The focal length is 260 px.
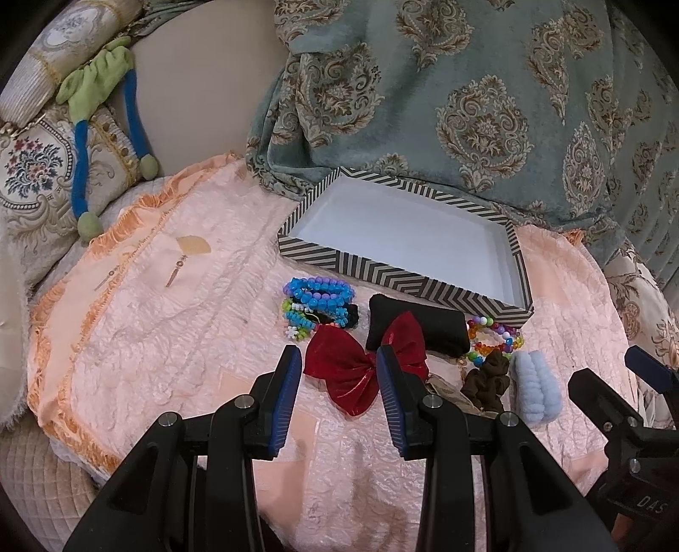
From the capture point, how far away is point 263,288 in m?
0.281

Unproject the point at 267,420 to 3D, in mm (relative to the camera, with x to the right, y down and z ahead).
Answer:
(-22, 41, 69)

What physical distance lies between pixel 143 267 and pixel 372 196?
38.3cm

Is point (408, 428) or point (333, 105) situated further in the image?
point (333, 105)

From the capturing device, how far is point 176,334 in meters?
0.230

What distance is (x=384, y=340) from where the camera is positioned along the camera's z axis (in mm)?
222

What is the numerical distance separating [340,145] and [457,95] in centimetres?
25.8

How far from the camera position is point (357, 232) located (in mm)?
367

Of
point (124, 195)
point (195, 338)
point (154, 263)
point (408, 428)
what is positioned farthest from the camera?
point (124, 195)

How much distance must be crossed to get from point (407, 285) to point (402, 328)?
73mm

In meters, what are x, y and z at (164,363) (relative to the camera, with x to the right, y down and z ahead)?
(-0.170, 0.076, 0.204)

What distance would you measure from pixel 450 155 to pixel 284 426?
0.498m

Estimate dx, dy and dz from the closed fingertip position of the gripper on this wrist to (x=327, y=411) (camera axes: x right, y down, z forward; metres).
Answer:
(-0.010, 0.071, 0.069)

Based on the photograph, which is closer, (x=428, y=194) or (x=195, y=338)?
(x=195, y=338)

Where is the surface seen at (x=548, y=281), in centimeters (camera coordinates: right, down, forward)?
(35.2, -0.6, 33.8)

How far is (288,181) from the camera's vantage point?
1.452 ft

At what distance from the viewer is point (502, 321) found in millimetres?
270

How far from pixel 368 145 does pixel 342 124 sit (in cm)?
6.5

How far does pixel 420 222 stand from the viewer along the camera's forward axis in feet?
1.301

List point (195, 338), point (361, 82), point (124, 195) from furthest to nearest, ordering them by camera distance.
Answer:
1. point (124, 195)
2. point (361, 82)
3. point (195, 338)

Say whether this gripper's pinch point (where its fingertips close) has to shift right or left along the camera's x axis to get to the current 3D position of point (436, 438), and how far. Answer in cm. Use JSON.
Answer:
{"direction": "right", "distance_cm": 2.7}

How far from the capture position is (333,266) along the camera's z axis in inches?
12.03

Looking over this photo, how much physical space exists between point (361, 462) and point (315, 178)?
0.437m

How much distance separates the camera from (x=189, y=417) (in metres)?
0.178

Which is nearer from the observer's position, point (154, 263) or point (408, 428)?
point (408, 428)

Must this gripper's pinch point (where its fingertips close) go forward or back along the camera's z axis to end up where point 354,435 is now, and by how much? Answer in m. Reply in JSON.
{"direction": "forward", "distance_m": 0.056}

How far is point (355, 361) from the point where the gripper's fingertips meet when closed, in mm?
86
